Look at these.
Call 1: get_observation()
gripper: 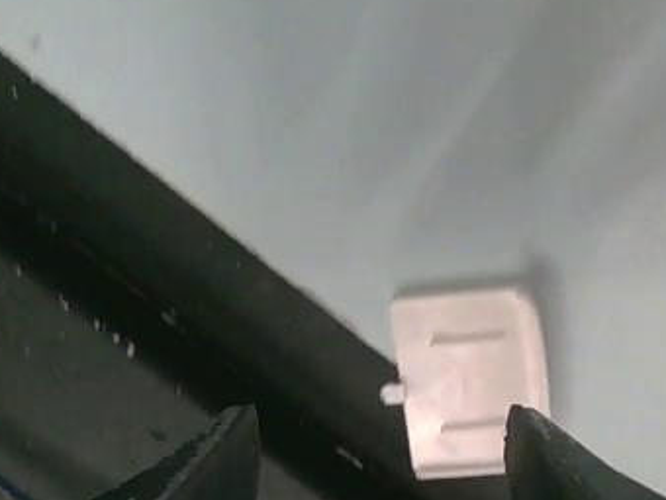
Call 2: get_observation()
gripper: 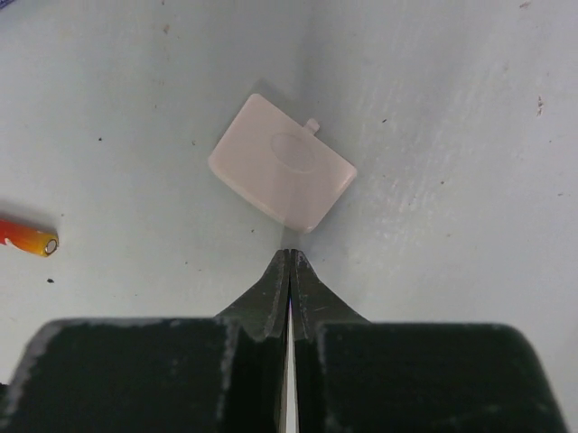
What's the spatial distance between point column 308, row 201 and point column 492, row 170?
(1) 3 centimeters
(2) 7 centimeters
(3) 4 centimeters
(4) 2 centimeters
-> (2) 7 centimeters
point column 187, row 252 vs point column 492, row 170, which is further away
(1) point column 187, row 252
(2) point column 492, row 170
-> (1) point column 187, row 252
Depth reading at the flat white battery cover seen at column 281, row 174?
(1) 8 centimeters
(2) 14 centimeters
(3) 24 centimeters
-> (2) 14 centimeters
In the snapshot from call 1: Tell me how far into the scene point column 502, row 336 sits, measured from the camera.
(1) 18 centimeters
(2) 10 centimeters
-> (1) 18 centimeters
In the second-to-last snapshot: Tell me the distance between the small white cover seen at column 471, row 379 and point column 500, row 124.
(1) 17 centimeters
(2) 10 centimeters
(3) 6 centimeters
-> (3) 6 centimeters
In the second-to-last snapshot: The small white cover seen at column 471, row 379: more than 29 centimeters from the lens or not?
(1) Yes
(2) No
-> (2) No
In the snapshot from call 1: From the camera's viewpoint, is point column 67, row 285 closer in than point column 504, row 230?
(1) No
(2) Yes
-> (1) No
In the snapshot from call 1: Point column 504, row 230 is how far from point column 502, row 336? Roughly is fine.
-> 3 centimeters
